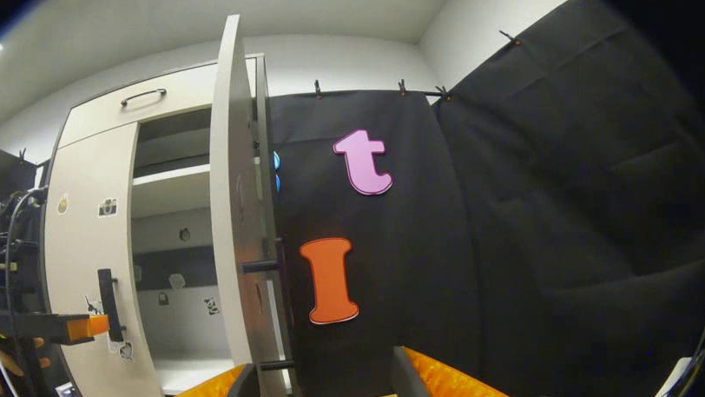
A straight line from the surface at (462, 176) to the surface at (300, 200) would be 58.4 cm long.
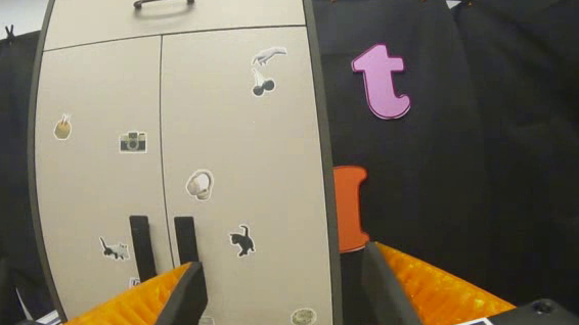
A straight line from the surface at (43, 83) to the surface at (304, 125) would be 50.5 cm long.
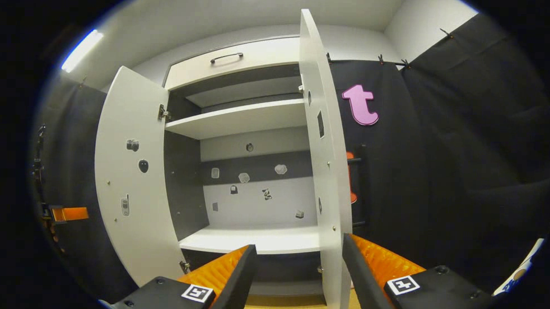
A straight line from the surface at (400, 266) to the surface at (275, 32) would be 234.9 cm long.
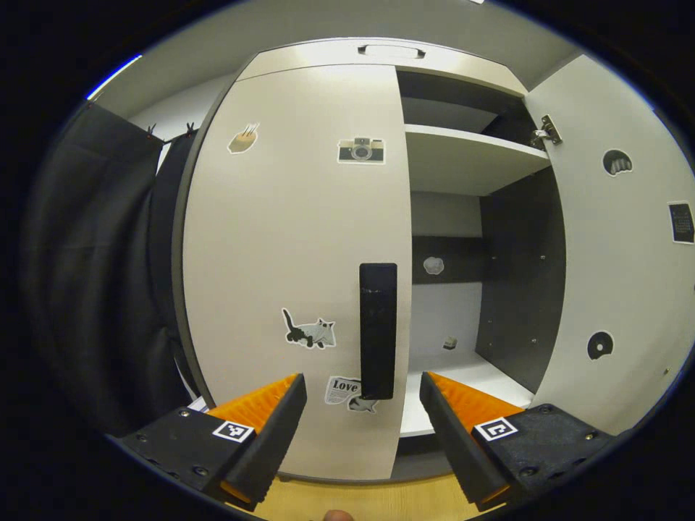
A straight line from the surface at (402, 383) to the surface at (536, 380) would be 27.3 cm long.
